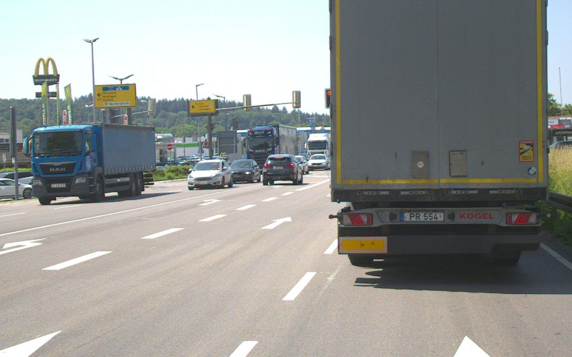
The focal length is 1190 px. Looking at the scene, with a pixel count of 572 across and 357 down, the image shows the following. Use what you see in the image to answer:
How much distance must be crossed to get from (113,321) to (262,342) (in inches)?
77.1

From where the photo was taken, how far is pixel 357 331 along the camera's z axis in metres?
10.4

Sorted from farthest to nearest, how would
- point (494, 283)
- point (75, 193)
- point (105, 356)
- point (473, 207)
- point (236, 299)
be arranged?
point (75, 193)
point (473, 207)
point (494, 283)
point (236, 299)
point (105, 356)

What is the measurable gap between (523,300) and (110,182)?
35.4 metres

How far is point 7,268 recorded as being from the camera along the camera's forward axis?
16623 millimetres

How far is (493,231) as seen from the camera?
1437 cm

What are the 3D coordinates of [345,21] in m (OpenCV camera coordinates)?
(0.69, -1.79, 13.67)

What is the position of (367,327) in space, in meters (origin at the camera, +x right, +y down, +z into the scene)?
(0.74, 1.35, 10.83)

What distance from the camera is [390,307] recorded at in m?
12.3

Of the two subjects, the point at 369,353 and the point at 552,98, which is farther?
the point at 552,98

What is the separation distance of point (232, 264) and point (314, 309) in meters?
5.10

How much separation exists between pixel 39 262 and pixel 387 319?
25.7ft

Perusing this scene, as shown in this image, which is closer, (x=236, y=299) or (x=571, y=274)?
(x=236, y=299)

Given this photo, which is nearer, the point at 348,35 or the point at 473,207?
the point at 348,35

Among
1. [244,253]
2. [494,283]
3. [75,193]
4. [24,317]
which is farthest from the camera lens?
[75,193]

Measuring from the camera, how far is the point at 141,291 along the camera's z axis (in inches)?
547

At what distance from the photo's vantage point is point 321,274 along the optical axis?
15.6 m

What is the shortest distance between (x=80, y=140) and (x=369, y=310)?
37.1 meters

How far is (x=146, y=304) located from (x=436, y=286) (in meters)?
3.61

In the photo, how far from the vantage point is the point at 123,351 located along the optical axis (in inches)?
370

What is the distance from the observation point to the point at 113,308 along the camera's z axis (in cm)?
1220

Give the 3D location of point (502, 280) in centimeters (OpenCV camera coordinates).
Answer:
(259, 121, 1429)

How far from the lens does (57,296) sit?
1328cm
